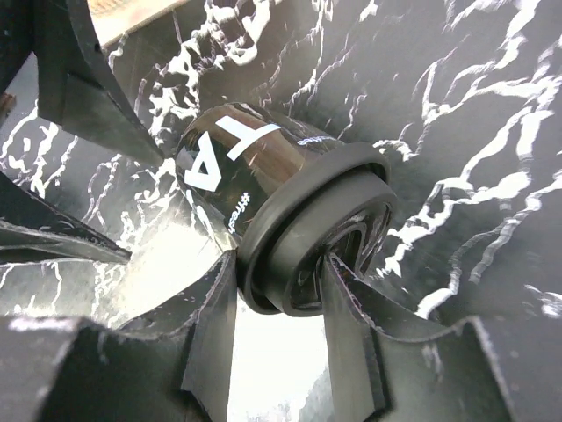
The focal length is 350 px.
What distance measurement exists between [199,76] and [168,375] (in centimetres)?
26.4

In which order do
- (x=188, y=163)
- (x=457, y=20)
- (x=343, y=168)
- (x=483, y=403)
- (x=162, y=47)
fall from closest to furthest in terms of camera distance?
1. (x=483, y=403)
2. (x=343, y=168)
3. (x=188, y=163)
4. (x=457, y=20)
5. (x=162, y=47)

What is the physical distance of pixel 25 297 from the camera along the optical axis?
0.311 m

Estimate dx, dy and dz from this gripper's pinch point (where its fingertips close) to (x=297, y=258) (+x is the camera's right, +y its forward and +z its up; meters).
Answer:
(0.006, -0.025, 0.003)

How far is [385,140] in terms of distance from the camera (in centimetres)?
24.7

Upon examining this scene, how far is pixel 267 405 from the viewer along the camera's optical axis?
0.266 metres

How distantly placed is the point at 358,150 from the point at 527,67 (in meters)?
0.182

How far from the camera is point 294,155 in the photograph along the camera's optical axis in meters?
0.134

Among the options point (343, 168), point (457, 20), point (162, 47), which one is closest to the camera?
point (343, 168)

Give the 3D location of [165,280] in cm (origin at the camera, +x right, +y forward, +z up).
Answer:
(-9.8, 28.3, -5.4)

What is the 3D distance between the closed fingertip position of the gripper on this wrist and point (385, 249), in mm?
123

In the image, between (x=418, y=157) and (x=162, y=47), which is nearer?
(x=418, y=157)

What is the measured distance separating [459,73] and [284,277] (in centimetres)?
20.4

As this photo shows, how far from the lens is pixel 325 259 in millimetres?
133

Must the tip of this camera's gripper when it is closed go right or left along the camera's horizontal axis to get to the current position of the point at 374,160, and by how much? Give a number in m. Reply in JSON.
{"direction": "right", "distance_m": 0.037}

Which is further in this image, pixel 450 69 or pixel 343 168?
pixel 450 69

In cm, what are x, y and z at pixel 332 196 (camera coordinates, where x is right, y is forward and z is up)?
(1.7, 12.4, 0.7)

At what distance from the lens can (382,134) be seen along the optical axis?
24.8 centimetres

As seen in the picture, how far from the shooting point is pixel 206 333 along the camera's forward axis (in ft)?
0.255

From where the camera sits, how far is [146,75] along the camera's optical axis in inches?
11.20

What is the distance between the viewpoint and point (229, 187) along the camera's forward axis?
143mm

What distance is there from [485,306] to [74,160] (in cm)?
34.7

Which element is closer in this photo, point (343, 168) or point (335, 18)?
point (343, 168)

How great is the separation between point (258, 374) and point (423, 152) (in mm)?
208

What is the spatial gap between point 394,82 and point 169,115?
0.178m

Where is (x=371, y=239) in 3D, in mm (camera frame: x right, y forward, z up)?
(42, 167, -12)

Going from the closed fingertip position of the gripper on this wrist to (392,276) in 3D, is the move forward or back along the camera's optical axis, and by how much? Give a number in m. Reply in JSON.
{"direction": "forward", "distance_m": 0.098}
